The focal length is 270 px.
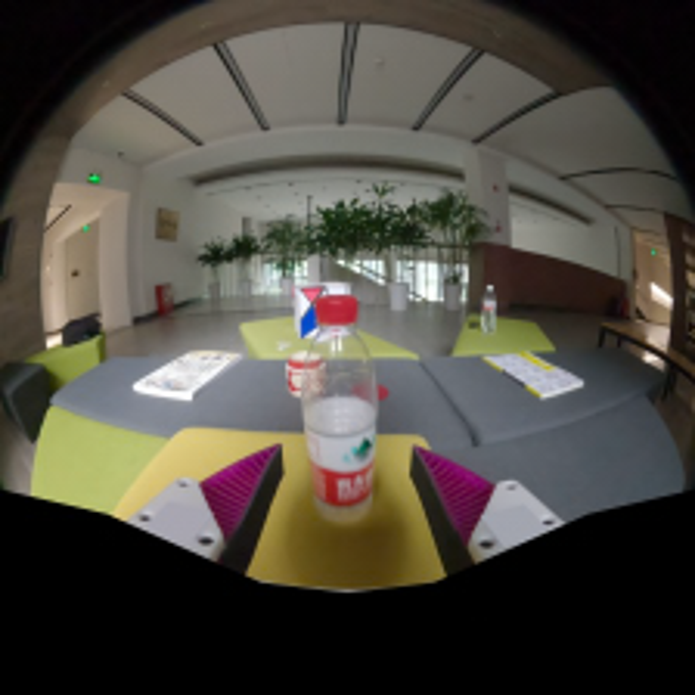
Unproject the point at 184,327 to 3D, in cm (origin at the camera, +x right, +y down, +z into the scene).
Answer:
(-231.1, -27.3, 334.0)

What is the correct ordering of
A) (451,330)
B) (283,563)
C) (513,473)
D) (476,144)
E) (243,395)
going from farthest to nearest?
1. (476,144)
2. (451,330)
3. (243,395)
4. (513,473)
5. (283,563)

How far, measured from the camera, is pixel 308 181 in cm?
586.8

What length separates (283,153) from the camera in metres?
4.071

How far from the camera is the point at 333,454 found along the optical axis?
0.699 ft

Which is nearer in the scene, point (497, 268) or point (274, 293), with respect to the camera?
point (497, 268)

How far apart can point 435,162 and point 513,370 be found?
5.799 m

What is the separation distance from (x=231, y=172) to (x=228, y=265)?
244.6cm

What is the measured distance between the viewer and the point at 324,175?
5307 mm

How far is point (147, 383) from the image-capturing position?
62.3 centimetres

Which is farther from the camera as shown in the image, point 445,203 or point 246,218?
point 246,218

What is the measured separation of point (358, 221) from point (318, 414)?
3851mm

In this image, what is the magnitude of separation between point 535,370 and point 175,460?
3.086 feet

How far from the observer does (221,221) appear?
651.8 centimetres

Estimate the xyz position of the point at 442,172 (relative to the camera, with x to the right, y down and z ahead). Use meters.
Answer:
(2.187, -4.051, 5.063)

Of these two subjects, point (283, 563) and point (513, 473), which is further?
point (513, 473)

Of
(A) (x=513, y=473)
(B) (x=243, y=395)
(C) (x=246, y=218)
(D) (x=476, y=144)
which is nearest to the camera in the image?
(A) (x=513, y=473)

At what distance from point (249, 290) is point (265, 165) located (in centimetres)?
310.3

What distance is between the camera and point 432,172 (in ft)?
16.620

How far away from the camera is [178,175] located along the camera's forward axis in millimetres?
3922

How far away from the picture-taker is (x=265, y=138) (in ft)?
10.997

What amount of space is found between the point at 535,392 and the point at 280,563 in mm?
684

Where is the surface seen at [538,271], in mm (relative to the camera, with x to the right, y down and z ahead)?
(3848, -1519, 4323)
